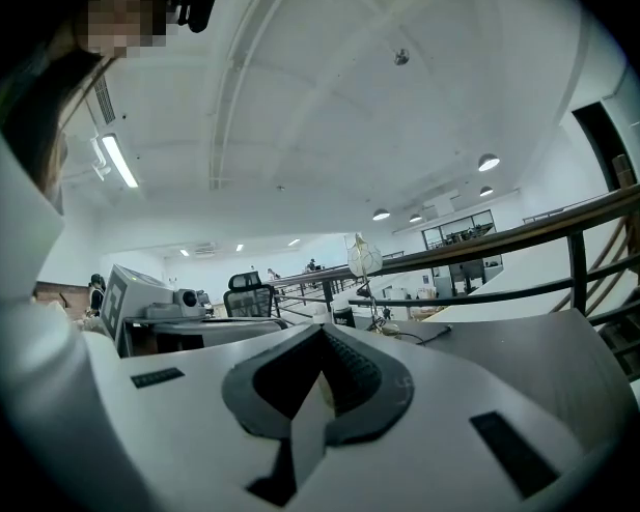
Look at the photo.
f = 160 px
When point <333, 173> and point <249, 124> are compared by camera distance, the farther is point <333, 173>.
Point <432, 121> is at a depth of 2.13 m.
Looking at point <195, 177> and point <243, 220>, the camera sits closer to point <195, 177>.
Comparing point <368, 192> with point <256, 167>, the nearer to the camera is point <256, 167>.
